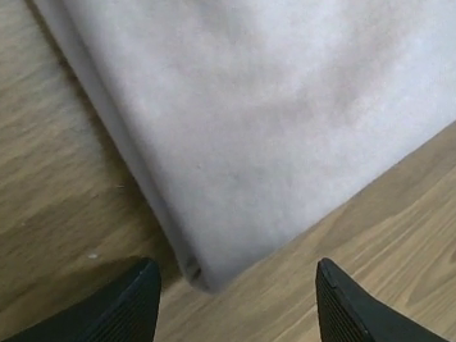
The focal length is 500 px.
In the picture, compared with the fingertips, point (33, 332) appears lower.
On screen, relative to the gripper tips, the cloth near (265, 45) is higher.
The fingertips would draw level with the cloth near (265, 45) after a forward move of 0.03 meters.
